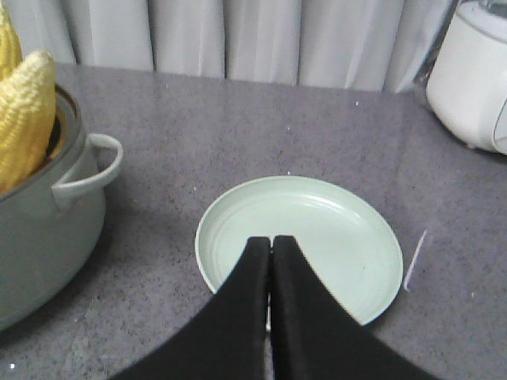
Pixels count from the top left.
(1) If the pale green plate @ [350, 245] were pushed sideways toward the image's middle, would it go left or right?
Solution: Left.
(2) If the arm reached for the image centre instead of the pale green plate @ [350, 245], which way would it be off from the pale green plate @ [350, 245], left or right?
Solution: Left.
